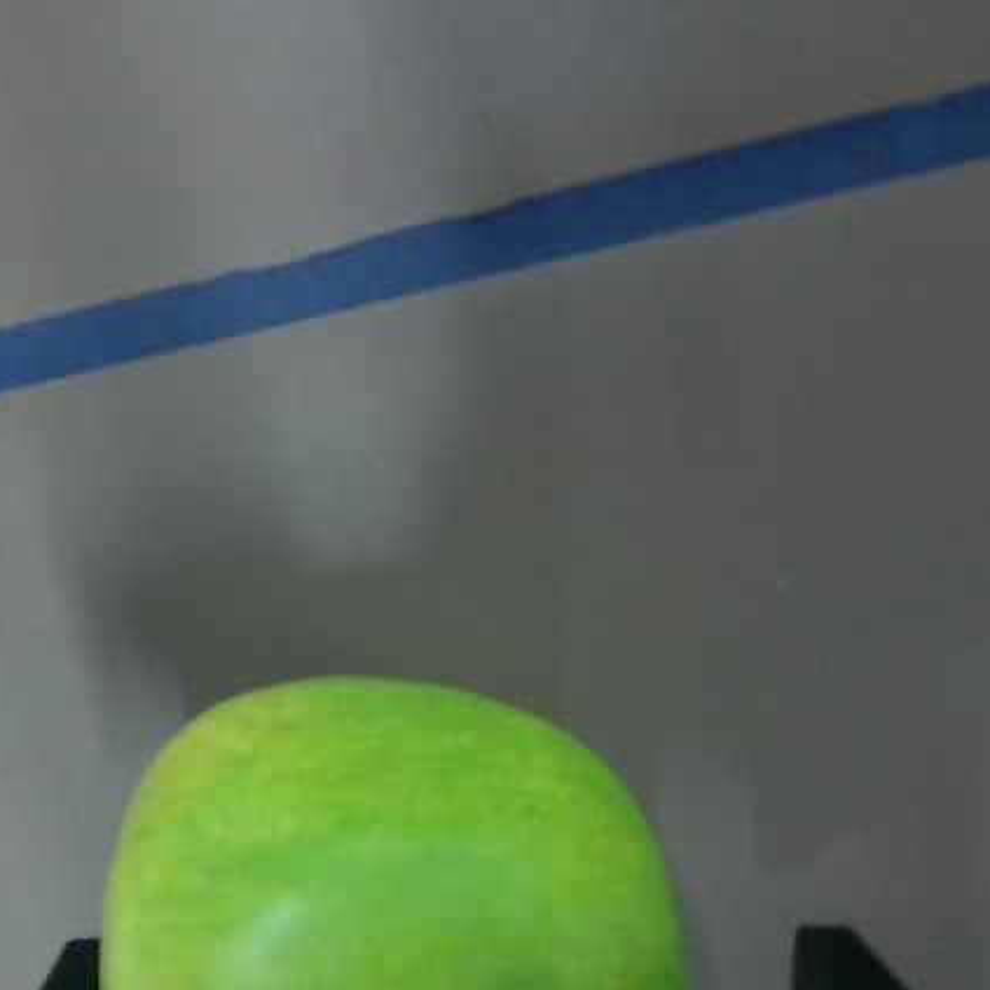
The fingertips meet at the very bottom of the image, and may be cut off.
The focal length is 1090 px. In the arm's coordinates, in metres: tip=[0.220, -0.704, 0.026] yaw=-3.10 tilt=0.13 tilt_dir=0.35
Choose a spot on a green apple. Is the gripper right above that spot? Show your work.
Green apple: pixel (389, 899)
Spot straight below the gripper: (455, 955)
Gap right in the picture ≈ -0.007 m
Gap up in the picture ≈ 0.017 m
Picture right, in the arm's axes = (cos(yaw), sin(yaw)) = (cos(-3.10), sin(-3.10)) = (-0.999, -0.042)
Picture up, in the arm's axes = (-sin(yaw), cos(yaw)) = (0.042, -0.999)
Move = gap right × picture right + gap up × picture up = -0.007 × (-0.999, -0.042) + 0.017 × (0.042, -0.999) = (0.008, -0.017) m
Target = tip + move = (0.220, -0.704) + (0.008, -0.017) = (0.228, -0.721) m
Length of the move = √(0.008² + (-0.017)²) = 0.019 m
Lined up (within 0.02 m)? 0.019 < 0.02, so yes
